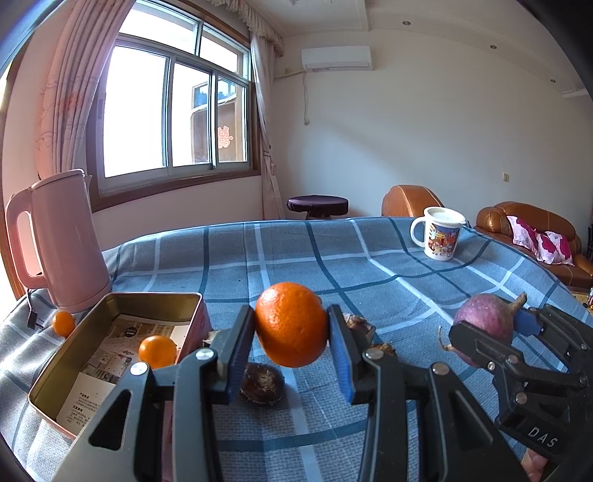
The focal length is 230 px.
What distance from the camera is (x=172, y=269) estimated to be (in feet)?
1.26

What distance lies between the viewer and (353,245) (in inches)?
17.66

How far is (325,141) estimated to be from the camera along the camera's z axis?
2.31 meters

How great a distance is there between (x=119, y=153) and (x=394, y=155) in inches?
98.02

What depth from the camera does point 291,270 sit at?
1.286 feet

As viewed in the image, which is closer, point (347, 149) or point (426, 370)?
point (426, 370)

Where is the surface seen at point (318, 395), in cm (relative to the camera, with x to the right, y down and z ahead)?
(2.5, 12.2, 16.6)

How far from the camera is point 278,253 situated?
42.4 cm

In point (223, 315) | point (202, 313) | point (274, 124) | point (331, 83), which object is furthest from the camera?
point (274, 124)

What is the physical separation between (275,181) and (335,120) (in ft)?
3.24

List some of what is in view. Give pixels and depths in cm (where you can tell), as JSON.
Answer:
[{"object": "tin", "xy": [55, 370]}, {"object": "orange", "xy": [290, 327], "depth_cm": 10.1}]

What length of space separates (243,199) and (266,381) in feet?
6.86

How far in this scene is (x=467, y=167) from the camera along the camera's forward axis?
6.156ft

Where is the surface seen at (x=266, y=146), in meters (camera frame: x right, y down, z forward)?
(-0.253, -1.160, 2.258)

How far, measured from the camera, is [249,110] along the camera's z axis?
6.592 ft

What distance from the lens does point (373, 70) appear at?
5.883 feet

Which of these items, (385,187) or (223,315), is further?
(385,187)

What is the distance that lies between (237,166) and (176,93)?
38.22 inches
